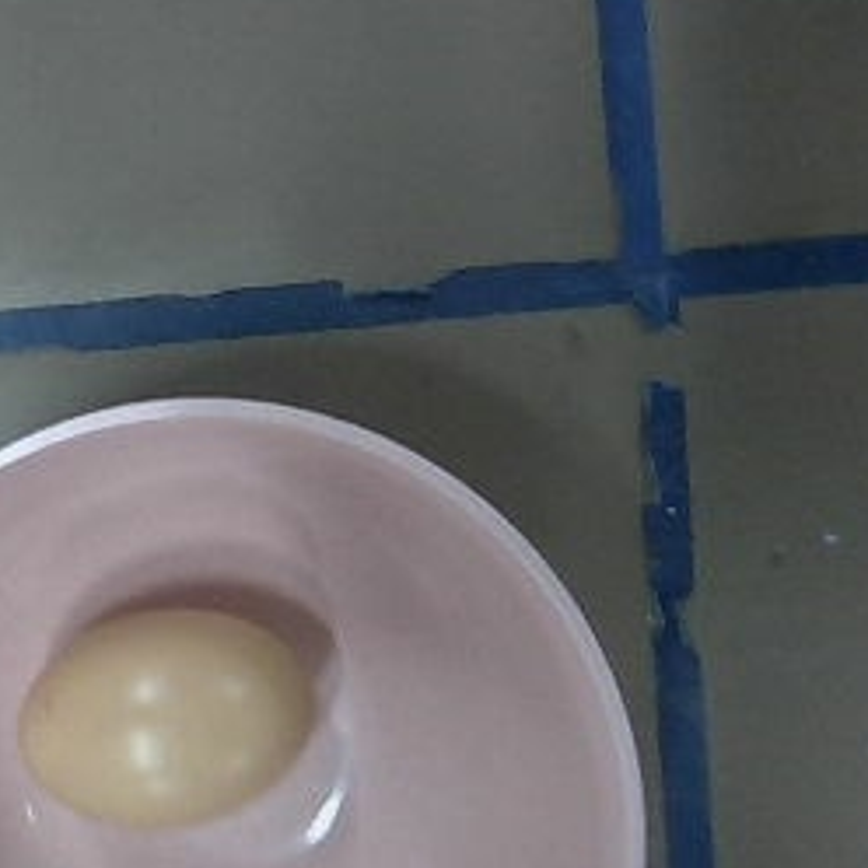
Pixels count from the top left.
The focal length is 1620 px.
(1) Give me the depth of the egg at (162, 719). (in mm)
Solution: Maybe 309 mm.
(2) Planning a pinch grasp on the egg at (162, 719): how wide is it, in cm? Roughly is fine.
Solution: Maybe 6 cm.
